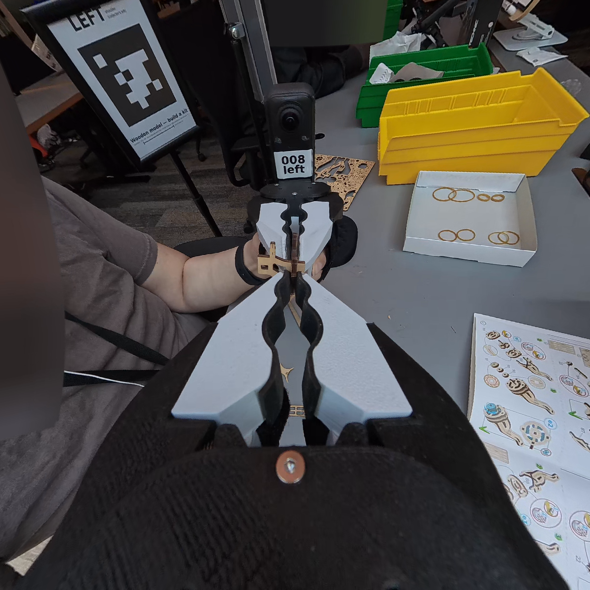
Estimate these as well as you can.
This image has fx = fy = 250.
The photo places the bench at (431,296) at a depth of 367 millimetres.
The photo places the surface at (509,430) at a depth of 255 millimetres.
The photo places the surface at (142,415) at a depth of 64 millimetres.
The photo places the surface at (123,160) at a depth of 2354 millimetres.
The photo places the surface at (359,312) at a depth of 375 millimetres.
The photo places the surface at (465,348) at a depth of 318 millimetres.
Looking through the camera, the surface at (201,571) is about 38 millimetres away.
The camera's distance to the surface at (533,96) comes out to 485 millimetres.
